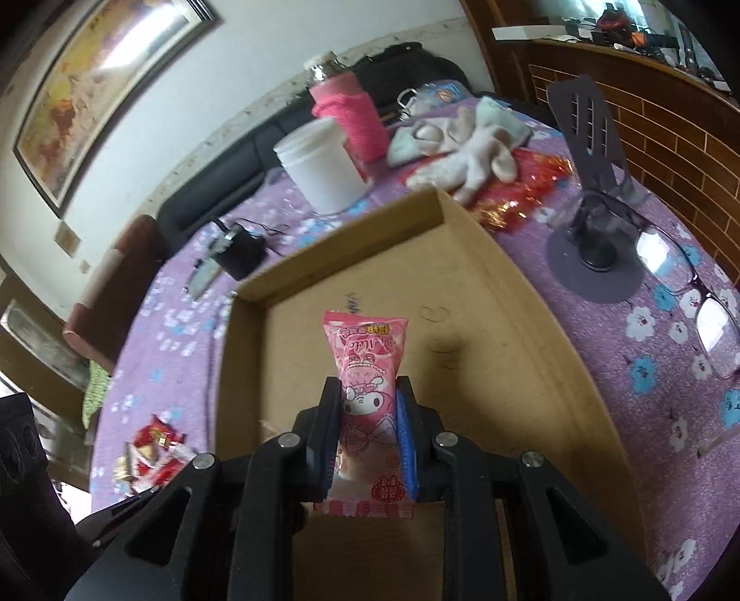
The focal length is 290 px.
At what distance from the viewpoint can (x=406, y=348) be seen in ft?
0.586

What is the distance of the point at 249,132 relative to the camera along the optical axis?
3.835ft

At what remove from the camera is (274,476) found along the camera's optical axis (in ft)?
0.203

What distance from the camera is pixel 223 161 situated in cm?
118.8

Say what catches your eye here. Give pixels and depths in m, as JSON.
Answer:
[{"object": "pink snack packet", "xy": [366, 365], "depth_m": 0.117}]

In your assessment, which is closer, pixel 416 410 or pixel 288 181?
pixel 416 410

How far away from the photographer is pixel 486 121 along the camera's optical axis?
23.5 centimetres

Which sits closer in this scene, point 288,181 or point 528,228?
point 528,228

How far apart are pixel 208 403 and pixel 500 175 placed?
35.9 cm

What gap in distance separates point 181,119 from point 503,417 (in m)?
1.887

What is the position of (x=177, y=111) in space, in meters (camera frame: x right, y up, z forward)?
(-1.091, 1.141, 1.047)

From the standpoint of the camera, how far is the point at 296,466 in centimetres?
7.3

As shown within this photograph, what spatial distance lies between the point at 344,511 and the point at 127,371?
0.542 metres

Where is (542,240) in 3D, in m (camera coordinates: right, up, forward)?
(0.134, 0.054, 0.184)

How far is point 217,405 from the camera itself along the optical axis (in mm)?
177

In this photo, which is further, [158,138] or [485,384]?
[158,138]

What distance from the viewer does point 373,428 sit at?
105mm

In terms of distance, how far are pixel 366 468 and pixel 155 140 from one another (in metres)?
1.973
